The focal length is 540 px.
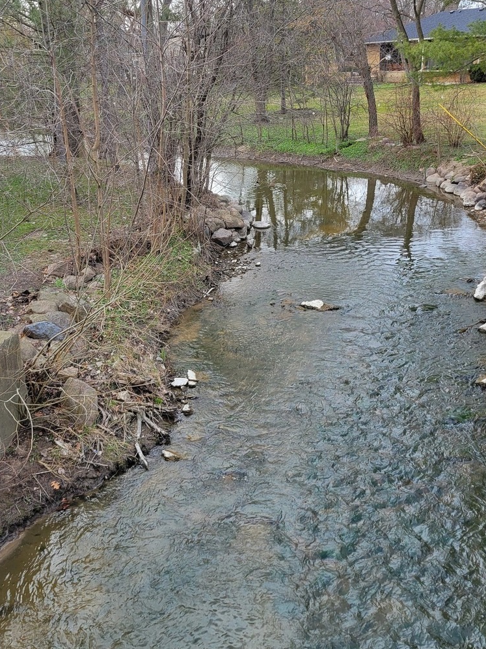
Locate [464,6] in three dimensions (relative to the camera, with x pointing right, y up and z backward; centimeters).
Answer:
(587, 841, -1415)

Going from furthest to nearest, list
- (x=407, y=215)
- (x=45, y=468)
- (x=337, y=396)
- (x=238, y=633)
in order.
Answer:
(x=407, y=215)
(x=337, y=396)
(x=45, y=468)
(x=238, y=633)

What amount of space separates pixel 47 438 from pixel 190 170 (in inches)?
247

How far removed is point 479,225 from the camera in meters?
12.2

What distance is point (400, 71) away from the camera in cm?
3395

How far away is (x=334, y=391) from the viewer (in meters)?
6.14

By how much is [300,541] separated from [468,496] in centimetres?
151

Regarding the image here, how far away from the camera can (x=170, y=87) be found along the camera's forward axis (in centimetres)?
817

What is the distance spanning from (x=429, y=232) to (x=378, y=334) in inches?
215

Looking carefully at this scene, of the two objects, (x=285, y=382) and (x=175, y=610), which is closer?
(x=175, y=610)

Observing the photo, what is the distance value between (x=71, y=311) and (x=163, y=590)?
4.03 meters

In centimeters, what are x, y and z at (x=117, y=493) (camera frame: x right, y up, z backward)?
(-111, -149, -479)

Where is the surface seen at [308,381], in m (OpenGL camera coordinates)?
(0.77, -0.67, -6.38)

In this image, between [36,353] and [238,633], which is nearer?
[238,633]

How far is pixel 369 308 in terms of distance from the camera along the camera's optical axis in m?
8.21

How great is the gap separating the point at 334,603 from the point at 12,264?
15.1 ft

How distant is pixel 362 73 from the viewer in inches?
723

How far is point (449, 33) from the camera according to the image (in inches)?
471

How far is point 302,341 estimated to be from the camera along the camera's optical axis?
288 inches

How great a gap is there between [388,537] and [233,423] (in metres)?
1.96

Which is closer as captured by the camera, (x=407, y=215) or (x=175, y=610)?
(x=175, y=610)

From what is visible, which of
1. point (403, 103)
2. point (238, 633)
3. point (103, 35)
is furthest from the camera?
point (403, 103)

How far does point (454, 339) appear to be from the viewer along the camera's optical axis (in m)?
7.21
